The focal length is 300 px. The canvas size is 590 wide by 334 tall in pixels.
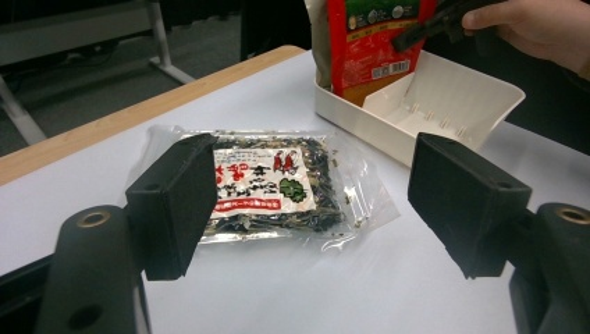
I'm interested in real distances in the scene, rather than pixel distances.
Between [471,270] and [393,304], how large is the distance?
0.654 ft

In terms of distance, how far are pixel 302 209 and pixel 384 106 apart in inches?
8.68

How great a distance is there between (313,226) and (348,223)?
36 mm

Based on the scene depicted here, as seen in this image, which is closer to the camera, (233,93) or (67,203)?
(67,203)

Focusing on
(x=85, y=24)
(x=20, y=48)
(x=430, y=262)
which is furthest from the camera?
(x=85, y=24)

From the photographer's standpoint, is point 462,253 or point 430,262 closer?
point 462,253

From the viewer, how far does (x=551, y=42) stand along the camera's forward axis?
1.124ft

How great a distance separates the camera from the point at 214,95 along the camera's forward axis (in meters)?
0.46

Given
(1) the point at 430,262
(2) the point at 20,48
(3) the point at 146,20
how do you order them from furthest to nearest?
(3) the point at 146,20 → (2) the point at 20,48 → (1) the point at 430,262

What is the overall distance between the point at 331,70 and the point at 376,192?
158 mm

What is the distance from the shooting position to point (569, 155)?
431mm

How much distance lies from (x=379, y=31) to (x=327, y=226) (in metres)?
0.25

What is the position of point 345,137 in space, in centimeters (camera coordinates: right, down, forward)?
(7.2, -4.0, 41.4)

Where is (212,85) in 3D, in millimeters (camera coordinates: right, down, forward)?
(-138, -138, 513)

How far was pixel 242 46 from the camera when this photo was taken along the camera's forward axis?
1.50 meters

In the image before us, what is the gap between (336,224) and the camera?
0.29 m

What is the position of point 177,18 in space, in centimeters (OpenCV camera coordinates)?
(-84.9, -108.1, 219.0)

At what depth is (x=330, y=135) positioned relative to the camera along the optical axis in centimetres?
39.2

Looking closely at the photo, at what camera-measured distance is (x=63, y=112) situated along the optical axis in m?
1.43

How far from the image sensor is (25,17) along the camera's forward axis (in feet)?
4.29

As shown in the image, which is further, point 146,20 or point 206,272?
point 146,20

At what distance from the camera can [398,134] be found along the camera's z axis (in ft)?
1.16

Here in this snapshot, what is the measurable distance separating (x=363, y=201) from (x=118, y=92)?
1680 millimetres
